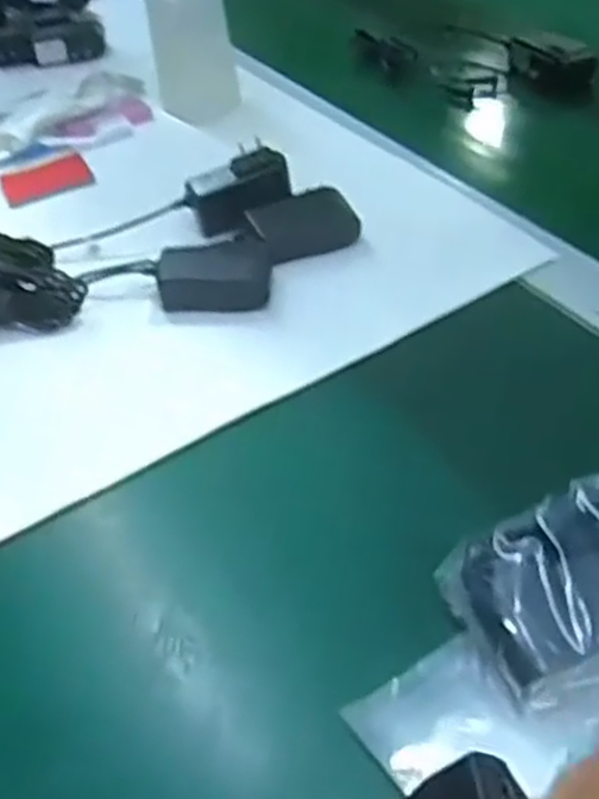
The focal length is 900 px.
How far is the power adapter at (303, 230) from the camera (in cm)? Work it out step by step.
Edges: (248, 230), (345, 199)
Physical size ~ 7.0 cm
Size in the image = sqrt((345 - 248)**2 + (230 - 199)**2) = 102 px
Depth = focal length * physical size / size in the image = 900 * 7.0 / 102 = 61.8 cm
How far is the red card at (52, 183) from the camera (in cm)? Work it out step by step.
Edges: (2, 192), (88, 166)
Physical size ~ 7.5 cm
Size in the image = sqrt((88 - 2)**2 + (192 - 166)**2) = 90 px
Depth = focal length * physical size / size in the image = 900 * 7.5 / 90 = 75.0 cm
